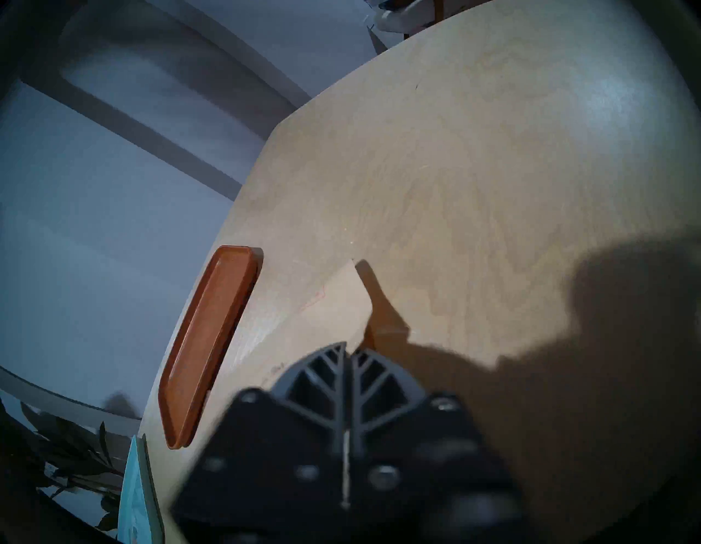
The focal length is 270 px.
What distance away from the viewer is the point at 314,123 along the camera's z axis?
0.359 m

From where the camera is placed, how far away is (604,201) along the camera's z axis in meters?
0.085

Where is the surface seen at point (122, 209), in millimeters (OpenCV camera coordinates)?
(-986, -269, 1035)

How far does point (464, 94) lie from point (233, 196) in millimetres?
1566

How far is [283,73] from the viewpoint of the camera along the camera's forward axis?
4.588ft

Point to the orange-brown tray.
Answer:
(210, 342)

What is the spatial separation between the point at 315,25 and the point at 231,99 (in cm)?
73.5

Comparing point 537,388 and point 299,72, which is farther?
point 299,72

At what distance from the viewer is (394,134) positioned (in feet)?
0.676

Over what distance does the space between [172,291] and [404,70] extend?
4.942 ft

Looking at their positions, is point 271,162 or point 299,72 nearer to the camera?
point 271,162

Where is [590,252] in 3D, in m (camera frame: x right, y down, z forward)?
(0.089, -0.007, 0.085)

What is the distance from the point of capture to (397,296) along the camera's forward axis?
0.141m

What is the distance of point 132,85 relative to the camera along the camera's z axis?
109.2 centimetres

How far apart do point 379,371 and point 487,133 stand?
14.0cm

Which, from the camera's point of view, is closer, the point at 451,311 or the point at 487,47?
the point at 451,311

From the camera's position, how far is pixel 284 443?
0.061m

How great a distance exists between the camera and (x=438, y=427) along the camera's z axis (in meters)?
0.064
